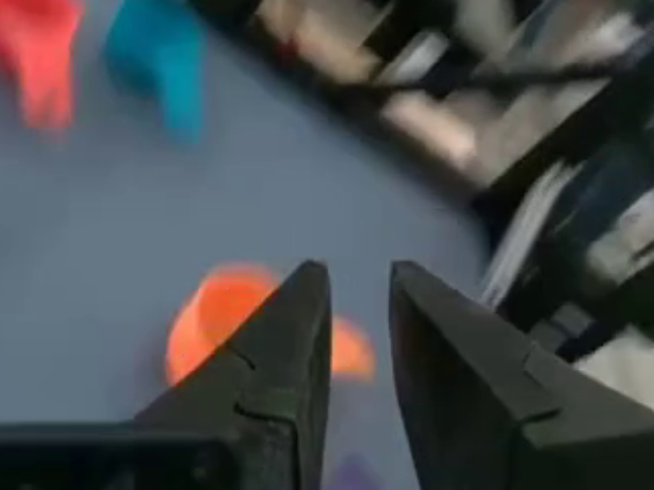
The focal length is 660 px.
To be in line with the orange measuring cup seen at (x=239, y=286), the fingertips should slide 4.8 centimeters to the left.
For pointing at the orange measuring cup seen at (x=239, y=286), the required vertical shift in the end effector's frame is down.
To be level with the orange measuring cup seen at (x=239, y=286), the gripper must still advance 25.3 centimeters.
